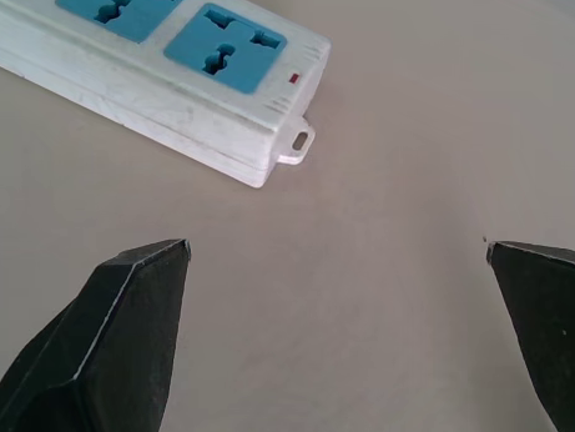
What distance separates the spot at <70, 355> from the camera? Answer in centimeters. Leave out the unit.
6.2
between the spot at <250, 348> and the spot at <57, 106> which is further from camera
spot at <57, 106>
How much farther into the scene does the spot at <442, 127> lie than the spot at <149, 159>? Answer in centimeters. Leave out the unit.
4.7
depth from camera for the spot at <374, 269>
Answer in centimeters. Leave out the unit.
19.0
